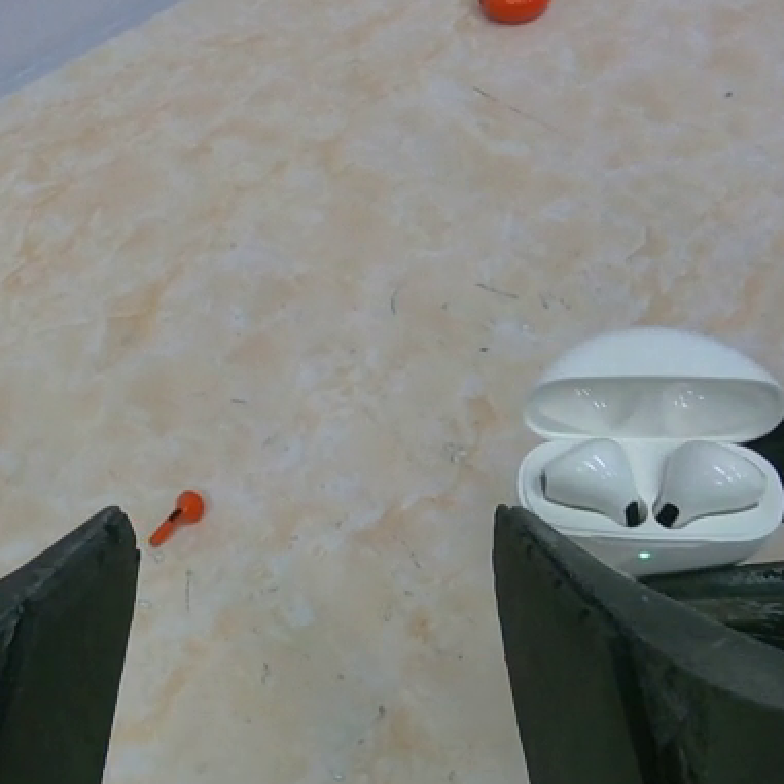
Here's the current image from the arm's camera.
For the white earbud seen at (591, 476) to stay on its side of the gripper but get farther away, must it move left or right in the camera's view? Right.
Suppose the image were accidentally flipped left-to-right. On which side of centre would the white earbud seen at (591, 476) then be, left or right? Left.
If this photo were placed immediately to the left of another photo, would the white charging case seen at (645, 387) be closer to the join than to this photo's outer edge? Yes.
